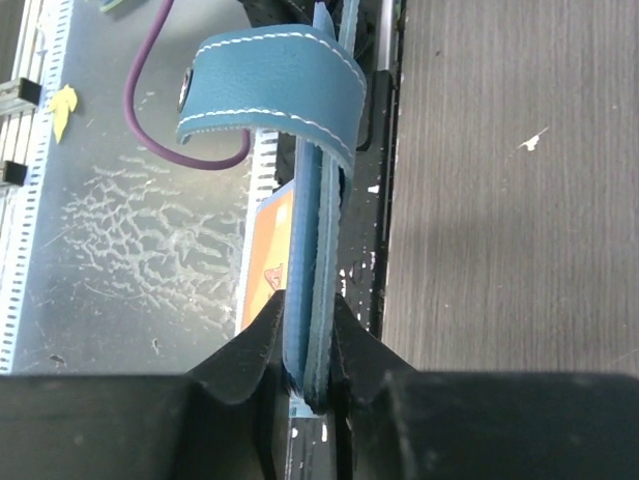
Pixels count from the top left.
### Which one's nearer, point column 519, row 286 or point column 407, row 90?
point column 519, row 286

### How far does the camera sit from point column 263, row 448?
6.9 centimeters

### How far is point column 189, row 194 from where the picture was taken?
45.5 centimeters

### Given point column 164, row 207 and point column 223, row 338, return the one farther from the camera.
point column 164, row 207

### So how far away from us is point column 580, row 341 in this picture?
28.3 centimeters

